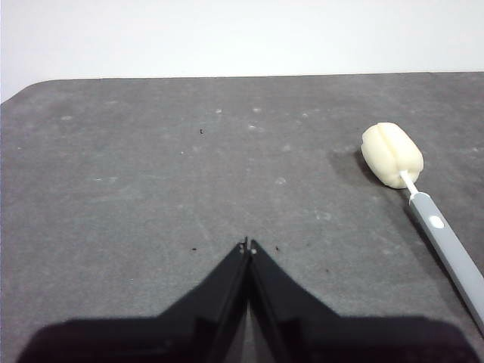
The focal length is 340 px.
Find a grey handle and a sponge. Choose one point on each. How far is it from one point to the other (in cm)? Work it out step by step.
Grey handle: at (467, 279), depth ≈ 25.5 cm
Sponge: at (390, 153), depth ≈ 36.5 cm
Offset across the image ≈ 10.3 cm
Depth offset = 36.5 - 25.5 = 11.0 cm
Total distance = sqrt(offset across the image^2 + depth offset^2) = sqrt(10.3^2 + 11.0^2) = 15.1 cm
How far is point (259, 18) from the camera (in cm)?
67.3
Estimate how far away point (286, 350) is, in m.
0.068
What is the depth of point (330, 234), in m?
0.316
